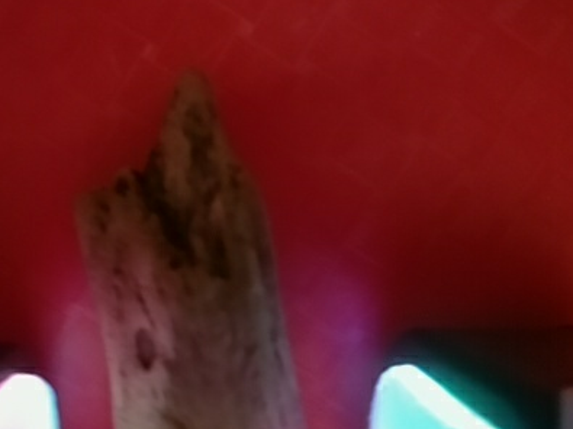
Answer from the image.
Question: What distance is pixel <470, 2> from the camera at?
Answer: 8.9 centimetres

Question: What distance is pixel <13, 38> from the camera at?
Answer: 7.4 centimetres

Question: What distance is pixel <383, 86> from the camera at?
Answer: 8.8 centimetres

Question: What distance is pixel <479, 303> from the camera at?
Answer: 9.6 centimetres

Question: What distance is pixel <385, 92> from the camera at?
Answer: 8.8 centimetres

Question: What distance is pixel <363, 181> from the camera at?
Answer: 8.9 centimetres

